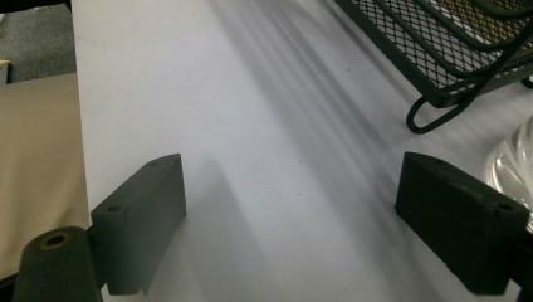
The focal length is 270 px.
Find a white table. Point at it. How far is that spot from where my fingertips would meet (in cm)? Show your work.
Where the fingertips would meet: pixel (287, 166), depth ≈ 11.2 cm
White table: pixel (252, 95), depth ≈ 13.0 cm
Ahead = object depth - fingertip depth = 13.0 - 11.2 = 1.8 cm
Right of the fingertips ≈ -1.5 cm
Down from the fingertips ≈ -3.3 cm
Total distance = sqrt(ahead^2 + right^2 + down^2) = sqrt(1.8^2 + (-1.5)^2 + (-3.3)^2) = 4.0 cm
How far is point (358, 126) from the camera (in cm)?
11.8
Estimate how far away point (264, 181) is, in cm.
10.8
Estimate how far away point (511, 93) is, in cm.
12.3
